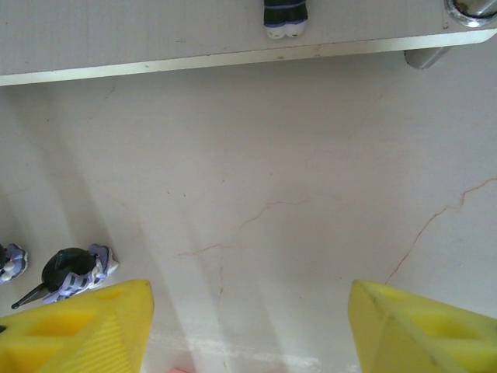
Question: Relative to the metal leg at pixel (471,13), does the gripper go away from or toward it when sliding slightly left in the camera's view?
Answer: Away from

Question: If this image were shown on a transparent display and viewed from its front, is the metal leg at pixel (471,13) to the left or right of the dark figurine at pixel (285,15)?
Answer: Right

